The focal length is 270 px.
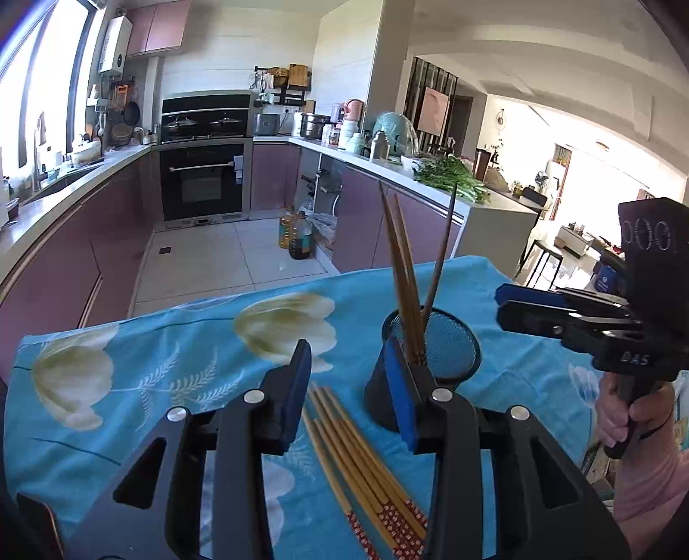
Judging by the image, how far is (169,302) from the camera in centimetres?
128.8

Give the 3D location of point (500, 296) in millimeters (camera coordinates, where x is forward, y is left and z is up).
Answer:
(166, -108, -13)

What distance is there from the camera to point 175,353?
235mm

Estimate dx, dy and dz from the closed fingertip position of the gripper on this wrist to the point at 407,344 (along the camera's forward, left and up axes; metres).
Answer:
(0.079, -0.049, -0.020)

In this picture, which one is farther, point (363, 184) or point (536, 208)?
point (536, 208)

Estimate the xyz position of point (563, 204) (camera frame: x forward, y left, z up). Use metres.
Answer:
(4.029, -4.530, 1.552)

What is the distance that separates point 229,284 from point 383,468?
1.552 metres

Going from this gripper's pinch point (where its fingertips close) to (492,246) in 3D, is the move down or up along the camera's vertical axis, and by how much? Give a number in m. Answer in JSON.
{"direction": "up", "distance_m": 0.155}

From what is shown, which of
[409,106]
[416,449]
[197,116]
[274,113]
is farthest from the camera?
[409,106]

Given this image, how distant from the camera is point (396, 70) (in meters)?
1.466

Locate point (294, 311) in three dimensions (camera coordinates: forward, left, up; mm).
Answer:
(330, 66, -41)

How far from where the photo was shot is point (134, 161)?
1.225 meters

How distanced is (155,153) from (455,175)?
7.069 ft

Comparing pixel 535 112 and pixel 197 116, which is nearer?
pixel 197 116

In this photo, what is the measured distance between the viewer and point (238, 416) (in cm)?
6.7

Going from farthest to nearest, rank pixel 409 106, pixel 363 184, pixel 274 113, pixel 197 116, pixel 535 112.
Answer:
pixel 535 112 → pixel 409 106 → pixel 274 113 → pixel 197 116 → pixel 363 184

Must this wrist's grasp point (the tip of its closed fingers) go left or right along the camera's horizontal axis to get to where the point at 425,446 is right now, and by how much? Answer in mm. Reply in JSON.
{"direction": "right", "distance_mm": 23}

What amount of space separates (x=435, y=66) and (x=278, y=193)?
9.690ft

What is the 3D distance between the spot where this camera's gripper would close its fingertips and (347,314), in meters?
0.220

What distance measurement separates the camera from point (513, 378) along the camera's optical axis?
287mm

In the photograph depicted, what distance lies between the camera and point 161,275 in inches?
57.31

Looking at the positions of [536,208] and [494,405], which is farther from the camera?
[536,208]

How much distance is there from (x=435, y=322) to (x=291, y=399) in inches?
7.44

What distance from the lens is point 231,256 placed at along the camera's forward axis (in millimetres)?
1783

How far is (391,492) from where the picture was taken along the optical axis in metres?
0.165

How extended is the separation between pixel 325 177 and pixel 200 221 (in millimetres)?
1248

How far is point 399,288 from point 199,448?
0.612 feet
